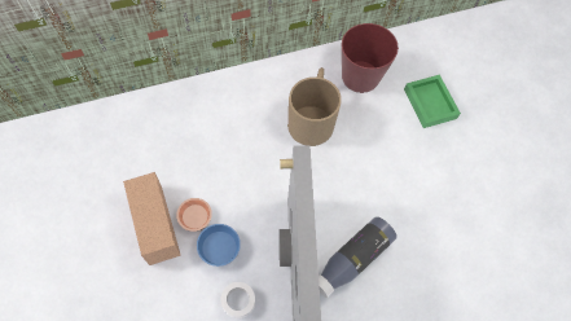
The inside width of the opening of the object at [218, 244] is 5.9 cm.
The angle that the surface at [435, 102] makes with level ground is 0 deg.
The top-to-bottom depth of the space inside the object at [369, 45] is 8.1 cm.
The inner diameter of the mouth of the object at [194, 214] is 4.7 cm.
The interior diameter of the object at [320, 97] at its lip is 7.2 cm.
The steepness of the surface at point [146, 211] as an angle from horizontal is 0 deg.
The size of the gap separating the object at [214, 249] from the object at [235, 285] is 2.8 cm.
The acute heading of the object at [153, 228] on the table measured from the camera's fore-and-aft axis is 24 deg.
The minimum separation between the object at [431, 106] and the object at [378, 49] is 3.9 cm.
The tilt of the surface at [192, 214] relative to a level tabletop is 1 deg.
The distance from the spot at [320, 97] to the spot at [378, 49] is 13.4 cm.
